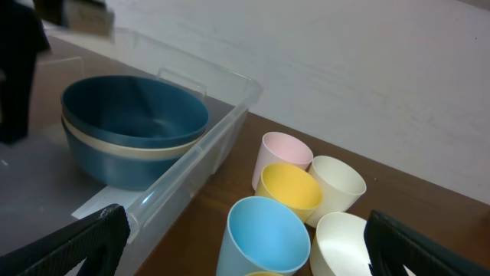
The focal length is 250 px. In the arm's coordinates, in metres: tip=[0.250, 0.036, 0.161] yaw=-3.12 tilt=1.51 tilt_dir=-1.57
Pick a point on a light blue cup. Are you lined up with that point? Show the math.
Light blue cup: pixel (264, 233)
Going straight down, the gripper lands: below the image
Offset right in the image ≈ 0.055 m
Offset up in the image ≈ 0.114 m
Image right, in the arm's axes = (cos(yaw), sin(yaw)) = (cos(-3.12), sin(-3.12)) = (-1.000, -0.022)
Image up, in the arm's axes = (-sin(yaw), cos(yaw)) = (0.022, -1.000)
Move = offset right * image right + offset up * image up = 0.055 * (-1.000, -0.022) + 0.114 * (0.022, -1.000) = (-0.052, -0.115) m
New position = tip + move = (0.250, 0.036) + (-0.052, -0.115) = (0.198, -0.079) m
Distance to move = sqrt((-0.052)^2 + (-0.115)^2) = 0.126 m
Lined up (within 0.02 m)? 0.126 >= 0.02, so no
